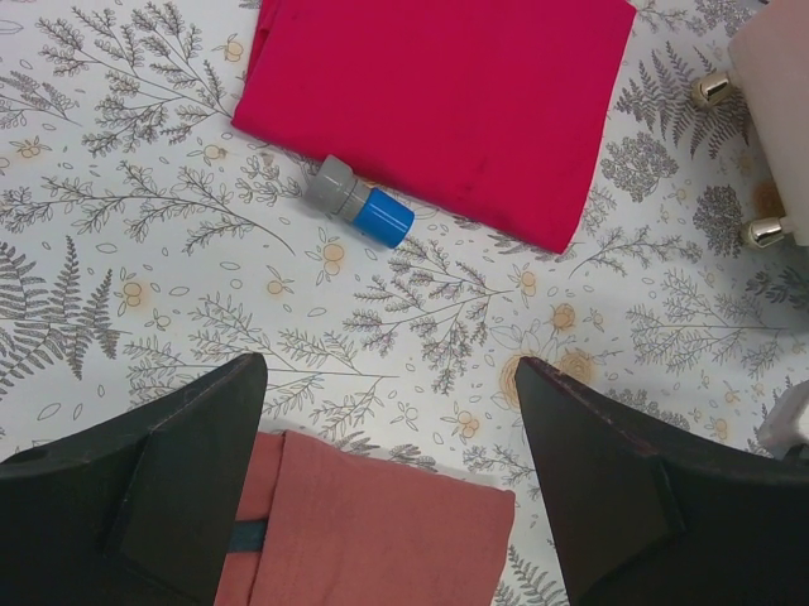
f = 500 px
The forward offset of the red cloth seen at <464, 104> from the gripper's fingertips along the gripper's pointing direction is 234 mm.
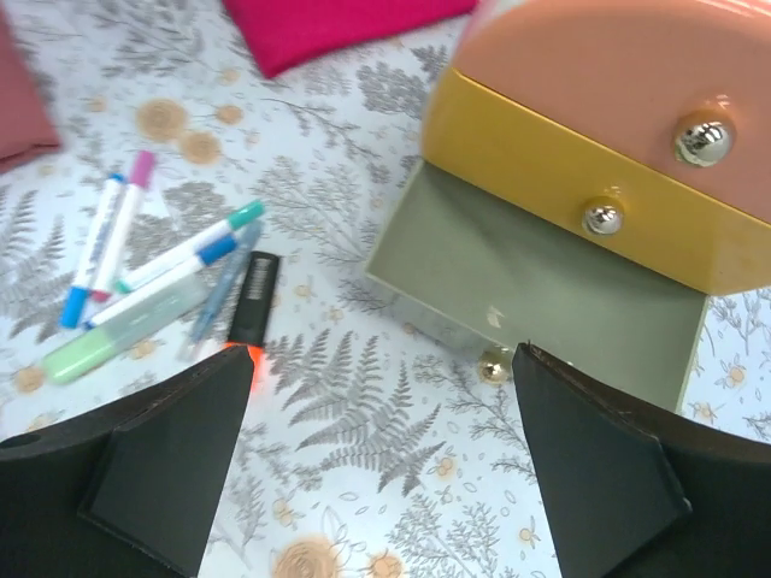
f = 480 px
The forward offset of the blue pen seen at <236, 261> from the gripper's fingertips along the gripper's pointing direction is 172 mm.
